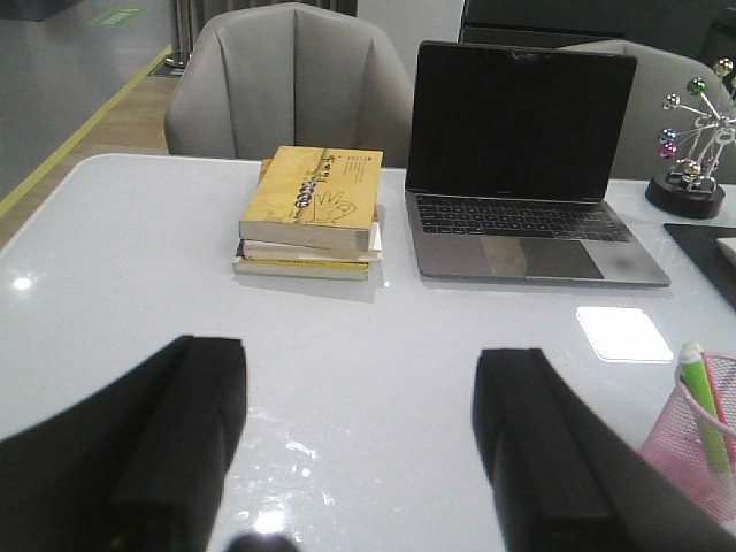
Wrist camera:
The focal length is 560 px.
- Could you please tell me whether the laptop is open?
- Yes, the laptop is open.
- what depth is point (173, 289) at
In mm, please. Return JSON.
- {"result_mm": 607}
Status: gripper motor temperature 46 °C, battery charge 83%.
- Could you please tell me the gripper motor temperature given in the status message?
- 46 °C
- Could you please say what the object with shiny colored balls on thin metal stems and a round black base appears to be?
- It appears to be a decorative ornament.
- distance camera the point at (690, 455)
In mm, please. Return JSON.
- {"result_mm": 410}
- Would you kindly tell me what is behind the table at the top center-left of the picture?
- A gray chair.
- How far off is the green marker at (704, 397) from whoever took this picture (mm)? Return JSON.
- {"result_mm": 405}
